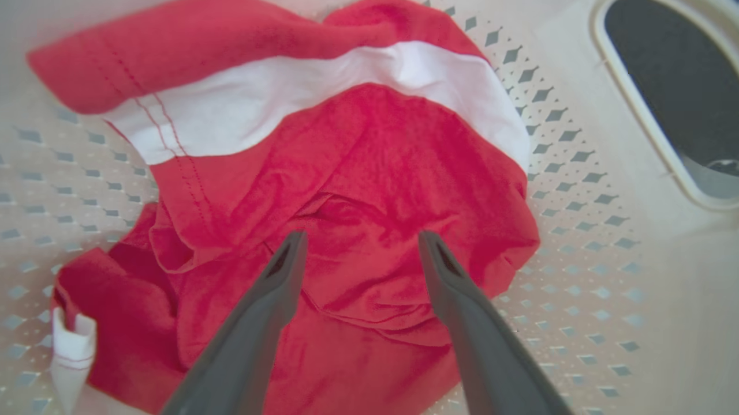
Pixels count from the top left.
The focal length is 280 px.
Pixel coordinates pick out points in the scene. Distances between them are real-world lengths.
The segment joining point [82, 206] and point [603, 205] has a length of 25 cm.
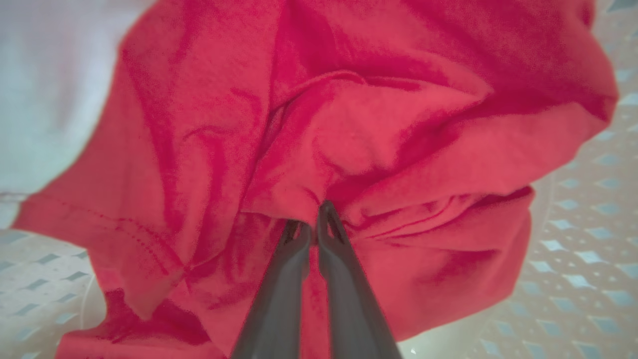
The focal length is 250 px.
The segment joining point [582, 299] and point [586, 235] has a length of 4 cm.
